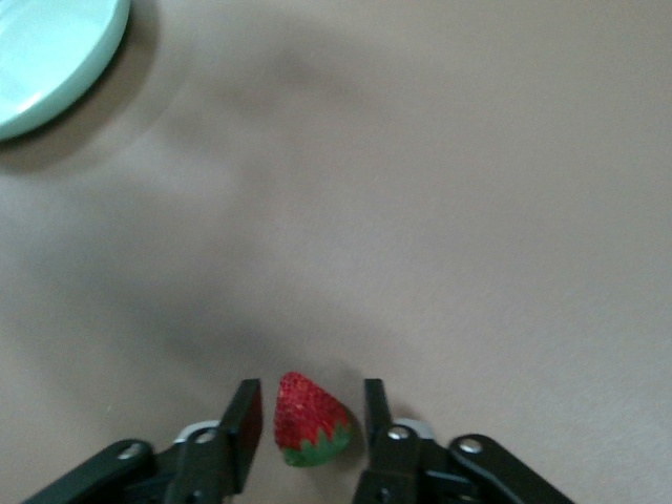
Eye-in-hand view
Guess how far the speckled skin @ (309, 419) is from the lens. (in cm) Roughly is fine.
15 centimeters
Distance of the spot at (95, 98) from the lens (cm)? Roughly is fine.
29 centimeters
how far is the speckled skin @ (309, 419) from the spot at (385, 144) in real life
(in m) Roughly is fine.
0.15 meters
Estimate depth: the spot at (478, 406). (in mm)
170 millimeters
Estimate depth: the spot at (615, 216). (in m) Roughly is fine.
0.18 meters
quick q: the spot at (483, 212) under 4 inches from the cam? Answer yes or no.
No
